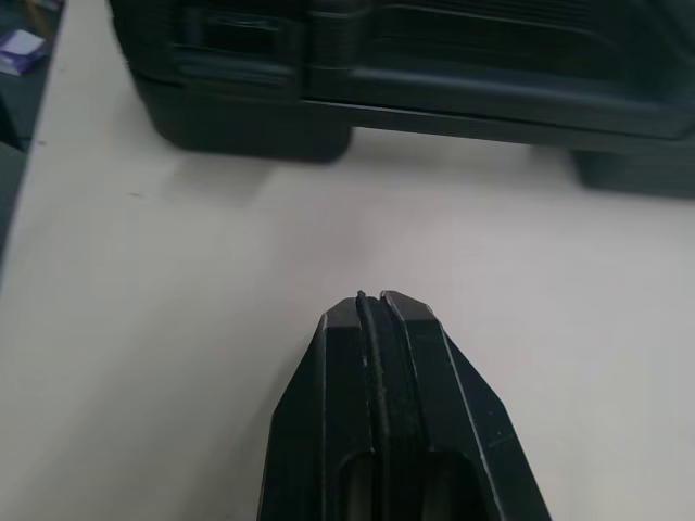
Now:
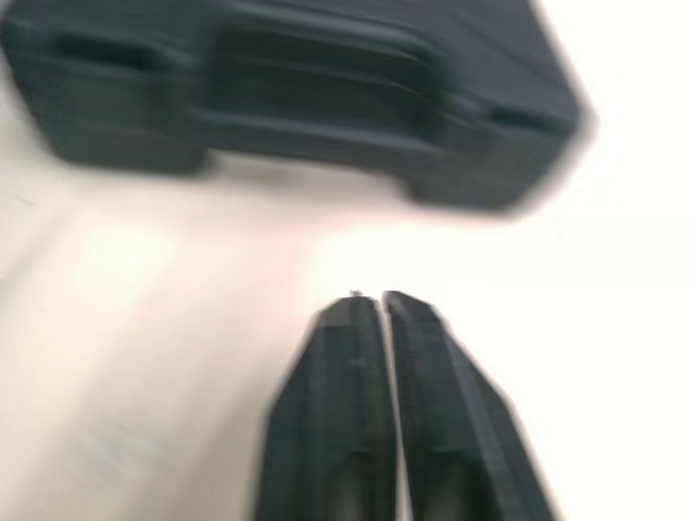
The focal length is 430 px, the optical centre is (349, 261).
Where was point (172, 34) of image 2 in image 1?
out of view
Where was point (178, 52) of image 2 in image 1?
out of view
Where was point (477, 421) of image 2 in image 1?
on the gripper
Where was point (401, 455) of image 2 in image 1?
moved
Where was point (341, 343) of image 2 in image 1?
on the gripper
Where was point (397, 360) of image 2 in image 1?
on the gripper
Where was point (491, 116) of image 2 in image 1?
out of view
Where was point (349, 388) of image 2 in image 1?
on the gripper
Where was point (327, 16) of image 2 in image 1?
out of view
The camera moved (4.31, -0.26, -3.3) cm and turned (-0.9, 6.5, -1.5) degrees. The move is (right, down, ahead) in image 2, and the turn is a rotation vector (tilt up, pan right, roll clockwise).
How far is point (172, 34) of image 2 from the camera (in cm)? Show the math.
Match in image 1: out of view, so can't triangulate
Depth by eye ≈ 14.0 cm
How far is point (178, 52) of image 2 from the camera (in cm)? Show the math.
Match in image 1: out of view, so can't triangulate
Depth by eye ≈ 13.8 cm
